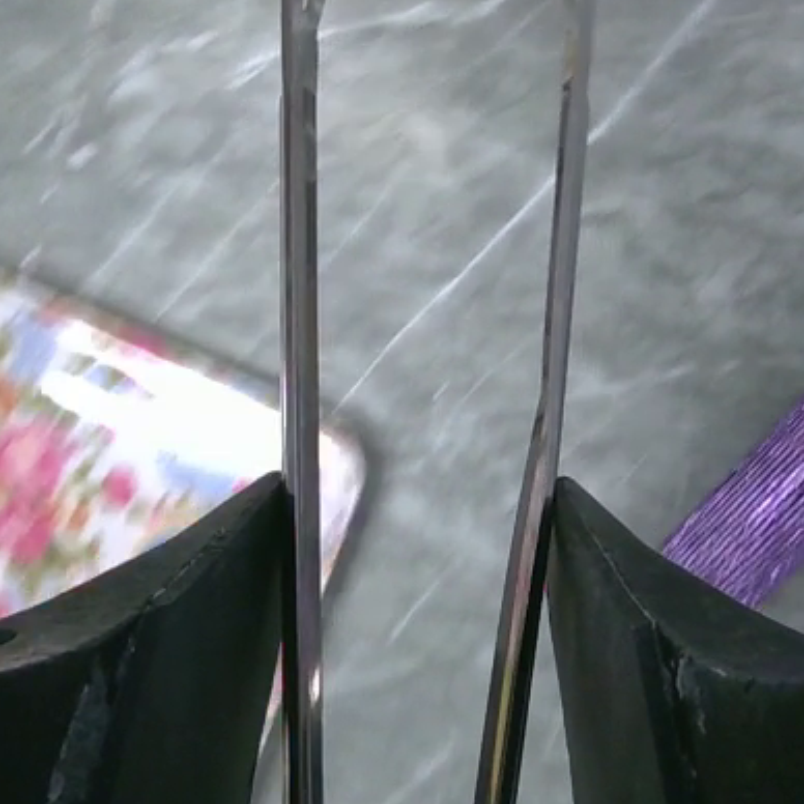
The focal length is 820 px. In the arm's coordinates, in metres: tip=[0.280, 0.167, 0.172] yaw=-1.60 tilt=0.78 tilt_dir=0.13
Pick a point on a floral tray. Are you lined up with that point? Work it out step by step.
Floral tray: pixel (9, 440)
Where the gripper would land, going straight down: (502, 393)
Gap right in the picture: about -0.200 m
Gap up in the picture: about -0.023 m
Picture right, in the arm's axes = (cos(yaw), sin(yaw)) = (cos(-1.60), sin(-1.60)) = (-0.029, -1.000)
Picture up, in the arm's axes = (-sin(yaw), cos(yaw)) = (1.000, -0.029)
Move = gap right * picture right + gap up * picture up = -0.200 * (-0.029, -1.000) + (-0.023) * (1.000, -0.029) = (-0.017, 0.201) m
New position = tip + move = (0.280, 0.167) + (-0.017, 0.201) = (0.263, 0.368) m
Distance to move = sqrt((-0.017)^2 + 0.201^2) = 0.202 m
Lined up (within 0.02 m)? 0.202 >= 0.02, so no
